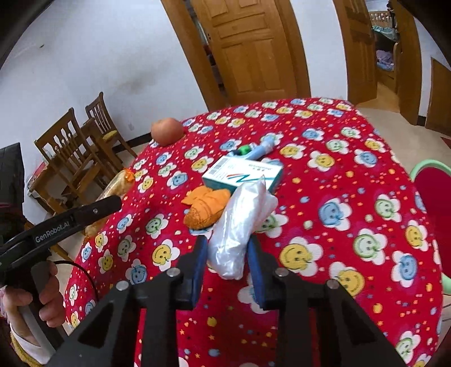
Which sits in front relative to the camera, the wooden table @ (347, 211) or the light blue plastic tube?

the wooden table

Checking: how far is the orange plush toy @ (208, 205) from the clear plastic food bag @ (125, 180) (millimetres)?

98 mm

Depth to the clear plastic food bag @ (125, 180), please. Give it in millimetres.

166 mm

